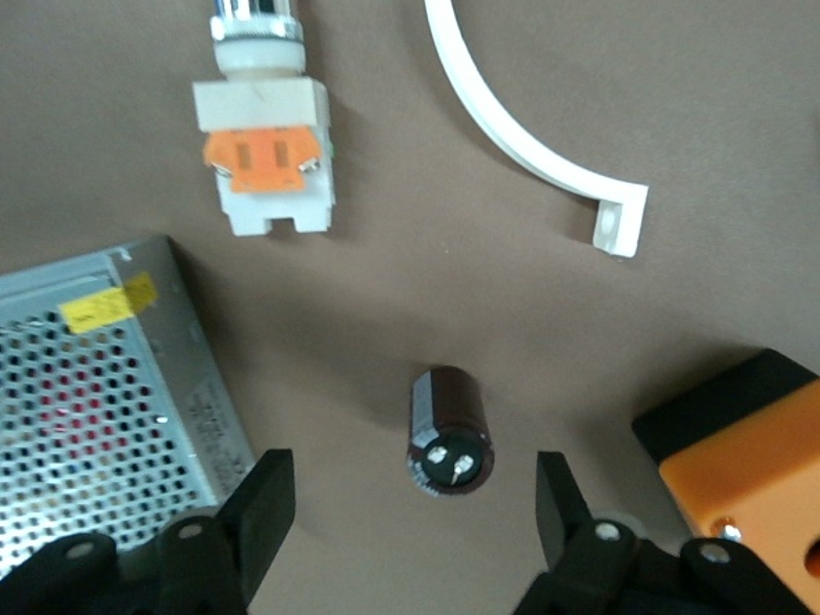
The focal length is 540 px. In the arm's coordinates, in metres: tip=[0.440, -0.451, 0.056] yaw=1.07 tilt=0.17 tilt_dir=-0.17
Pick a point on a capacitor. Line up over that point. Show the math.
Capacitor: at (450, 456)
Where the gripper would land: (414, 469)
Error right in the image ≈ 0.012 m
Error up in the image ≈ 0.004 m
Image right, in the arm's axes = (cos(yaw), sin(yaw)) = (cos(1.07), sin(1.07)) = (0.480, 0.877)
Image up, in the arm's axes = (-sin(yaw), cos(yaw)) = (-0.877, 0.480)
Move = error right · image right + error up · image up = 0.012 · (0.480, 0.877) + 0.004 · (-0.877, 0.480) = (0.002, 0.012) m
Target = tip + move = (0.440, -0.451) + (0.002, 0.012) = (0.442, -0.439) m
Length of the move = √(0.002² + 0.012²) = 0.012 m
Lined up before moving (within 0.02 m)? 0.012 < 0.02, so yes
